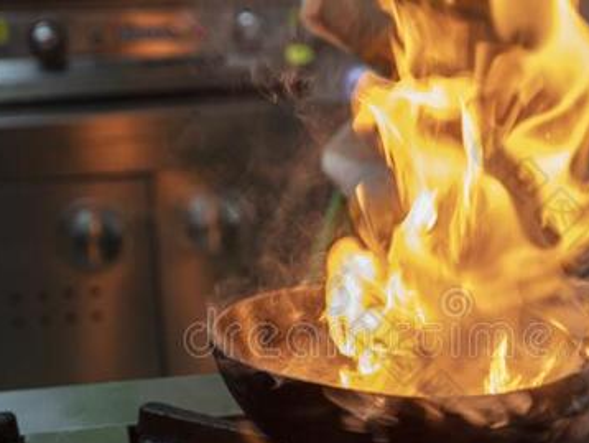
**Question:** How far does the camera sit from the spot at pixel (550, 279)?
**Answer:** 1.62 metres

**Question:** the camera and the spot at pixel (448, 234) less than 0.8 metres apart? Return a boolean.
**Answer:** false

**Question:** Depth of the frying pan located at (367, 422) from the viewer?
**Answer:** 1.42 metres

